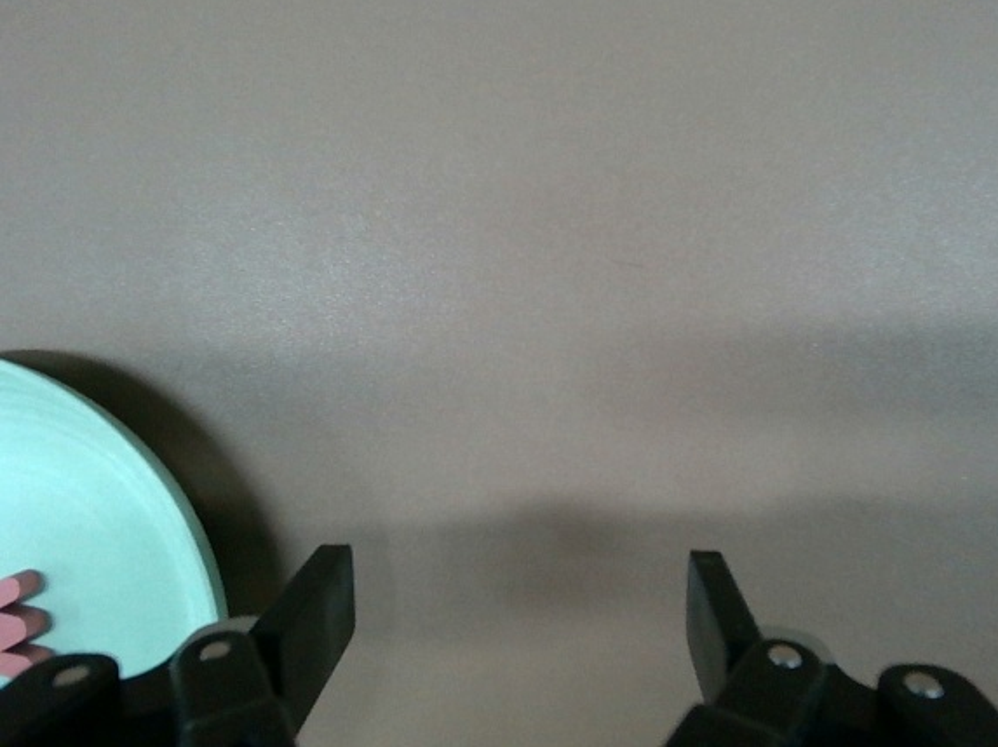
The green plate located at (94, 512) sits twenty-three centimetres from the camera.
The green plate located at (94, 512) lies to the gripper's left.
